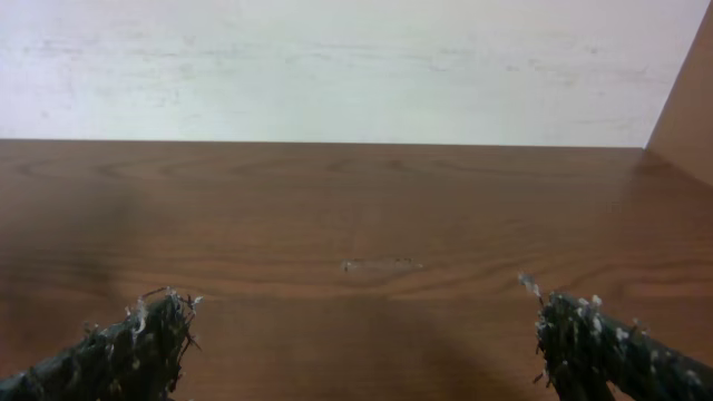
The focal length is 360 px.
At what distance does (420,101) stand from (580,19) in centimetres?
26.0

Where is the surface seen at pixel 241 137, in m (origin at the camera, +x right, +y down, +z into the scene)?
(-0.188, -0.102, 0.608)

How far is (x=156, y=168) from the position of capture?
1.717 feet

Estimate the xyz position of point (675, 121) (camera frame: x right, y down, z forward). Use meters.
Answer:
(0.527, -0.125, 0.584)

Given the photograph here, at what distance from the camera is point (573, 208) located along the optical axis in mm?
465

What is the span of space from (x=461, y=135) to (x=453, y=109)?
0.049 m

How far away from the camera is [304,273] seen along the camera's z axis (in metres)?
0.351

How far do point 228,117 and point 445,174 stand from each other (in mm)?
357

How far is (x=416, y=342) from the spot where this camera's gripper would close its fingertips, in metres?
0.215

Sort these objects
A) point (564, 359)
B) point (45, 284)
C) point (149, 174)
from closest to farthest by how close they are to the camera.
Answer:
point (564, 359)
point (45, 284)
point (149, 174)

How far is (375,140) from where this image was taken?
0.620 metres

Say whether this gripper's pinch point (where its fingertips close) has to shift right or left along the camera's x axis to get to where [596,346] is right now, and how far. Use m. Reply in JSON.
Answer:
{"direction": "right", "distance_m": 0.050}

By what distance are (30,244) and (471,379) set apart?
17.41 inches

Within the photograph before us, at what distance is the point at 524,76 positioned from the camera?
0.571 metres

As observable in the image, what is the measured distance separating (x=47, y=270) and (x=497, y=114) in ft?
2.064

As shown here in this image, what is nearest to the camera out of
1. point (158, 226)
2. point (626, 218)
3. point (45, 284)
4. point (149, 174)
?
point (45, 284)

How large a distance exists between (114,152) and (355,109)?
0.389 meters

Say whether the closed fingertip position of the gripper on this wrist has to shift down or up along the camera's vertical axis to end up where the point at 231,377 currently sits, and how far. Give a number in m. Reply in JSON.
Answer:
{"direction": "down", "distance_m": 0.093}

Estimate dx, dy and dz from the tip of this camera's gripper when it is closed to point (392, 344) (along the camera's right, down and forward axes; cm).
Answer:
(3.2, 8.1, 19.0)

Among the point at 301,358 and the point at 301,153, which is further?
the point at 301,153

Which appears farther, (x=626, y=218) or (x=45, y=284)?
(x=626, y=218)

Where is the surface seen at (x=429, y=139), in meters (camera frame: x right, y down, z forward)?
(0.131, -0.101, 0.622)

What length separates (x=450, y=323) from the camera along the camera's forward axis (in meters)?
0.303

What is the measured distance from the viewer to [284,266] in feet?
1.173

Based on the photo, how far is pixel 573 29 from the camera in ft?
1.767

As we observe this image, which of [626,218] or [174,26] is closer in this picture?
[626,218]

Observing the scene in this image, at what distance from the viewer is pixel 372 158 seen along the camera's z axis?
22.55 inches
